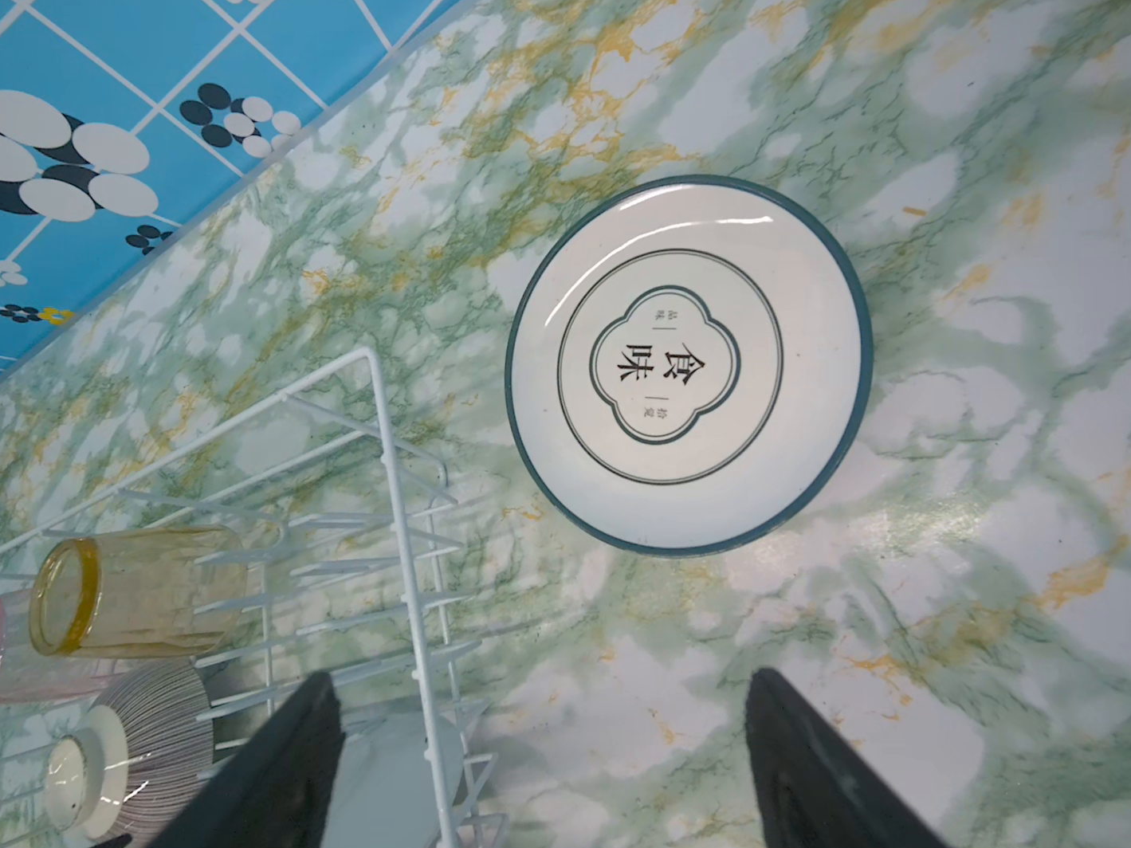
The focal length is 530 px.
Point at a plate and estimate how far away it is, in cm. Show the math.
Position in the image: (691, 349)
Endpoints: (689, 176), (689, 555)
Apparent size = 555 - 176 = 379 px
True size ≈ 17.7 cm
Depth = focal length · true size / apparent size = 530 · 17.7 / 379 = 24.8 cm
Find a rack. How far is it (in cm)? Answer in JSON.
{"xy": [346, 568], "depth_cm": 36.6}
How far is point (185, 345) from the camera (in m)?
0.51
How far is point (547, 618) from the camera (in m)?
0.29
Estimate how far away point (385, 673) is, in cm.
33.7
